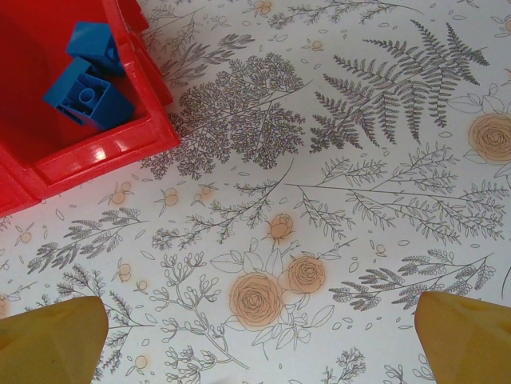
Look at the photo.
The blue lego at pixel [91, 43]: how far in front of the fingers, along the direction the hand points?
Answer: Close to 0.225 meters.
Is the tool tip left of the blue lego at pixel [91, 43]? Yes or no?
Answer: No.
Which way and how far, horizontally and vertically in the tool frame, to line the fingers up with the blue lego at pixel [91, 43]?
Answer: Go 0.142 meters left and 0.075 meters up.
